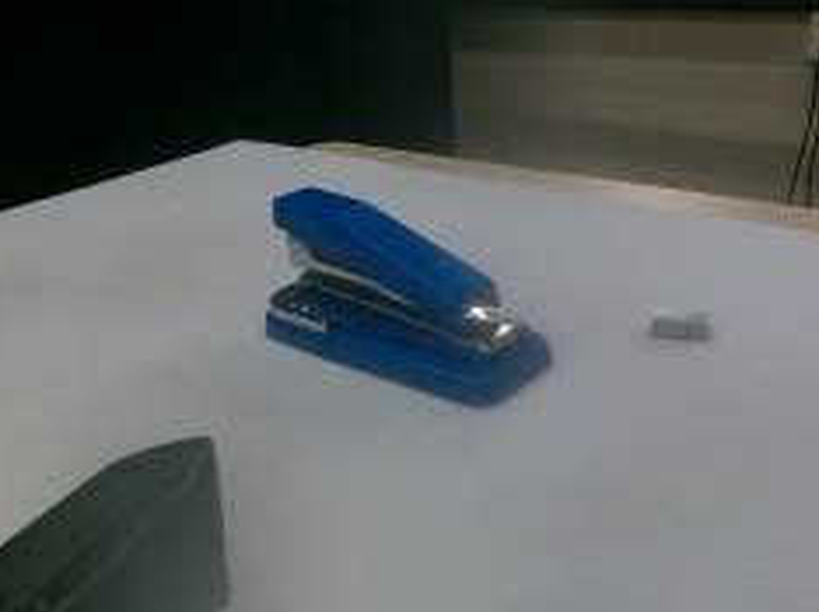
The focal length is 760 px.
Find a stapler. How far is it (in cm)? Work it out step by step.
Location: (386, 306)
Endpoints: (380, 376), (425, 240)
Apparent size = sqrt((425 - 380)**2 + (376 - 240)**2) = 143 px
Real size ~ 5.8 cm
Distance from the camera = focal length * real size / apparent size = 760 * 5.8 / 143 = 30.8 cm
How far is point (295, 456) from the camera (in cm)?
27.0
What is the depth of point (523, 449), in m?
0.266
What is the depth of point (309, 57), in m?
1.120
